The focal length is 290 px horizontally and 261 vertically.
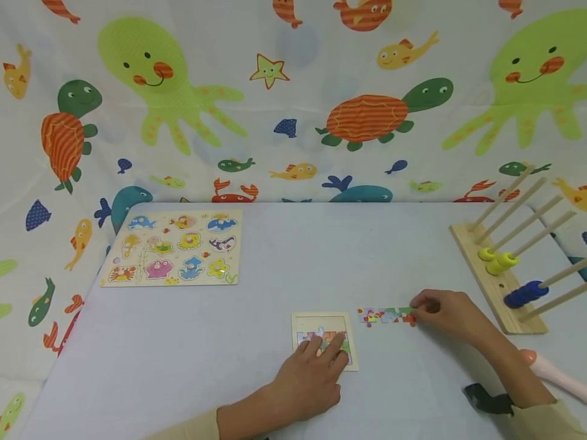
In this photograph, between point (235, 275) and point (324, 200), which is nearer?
point (235, 275)

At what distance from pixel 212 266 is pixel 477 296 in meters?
0.53

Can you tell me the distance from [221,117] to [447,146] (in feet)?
1.51

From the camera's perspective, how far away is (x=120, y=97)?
0.50 metres

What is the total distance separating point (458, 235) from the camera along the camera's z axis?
67.1 cm

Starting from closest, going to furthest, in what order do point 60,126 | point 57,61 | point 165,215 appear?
point 57,61 → point 60,126 → point 165,215

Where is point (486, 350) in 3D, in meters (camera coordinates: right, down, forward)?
(0.286, 0.216, 0.453)

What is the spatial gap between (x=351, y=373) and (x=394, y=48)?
0.58 metres

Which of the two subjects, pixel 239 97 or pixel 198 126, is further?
pixel 198 126

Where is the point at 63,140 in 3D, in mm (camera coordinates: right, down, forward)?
(-423, -164, 493)

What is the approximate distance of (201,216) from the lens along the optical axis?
0.70 meters

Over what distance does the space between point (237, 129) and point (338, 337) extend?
18.67 inches

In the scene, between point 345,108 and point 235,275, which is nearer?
point 345,108

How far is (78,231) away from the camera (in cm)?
52.1

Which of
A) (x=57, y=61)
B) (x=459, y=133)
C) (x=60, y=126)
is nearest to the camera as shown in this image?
(x=57, y=61)

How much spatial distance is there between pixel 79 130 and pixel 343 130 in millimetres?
511

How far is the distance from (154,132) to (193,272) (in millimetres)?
335

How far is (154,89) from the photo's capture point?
48.5cm

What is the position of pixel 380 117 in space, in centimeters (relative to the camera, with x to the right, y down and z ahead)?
(16.0, -21.1, 55.0)

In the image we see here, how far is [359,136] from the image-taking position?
0.58m

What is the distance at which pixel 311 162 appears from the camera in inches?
25.13

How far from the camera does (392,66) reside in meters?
0.47

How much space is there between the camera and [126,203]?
70.3 cm
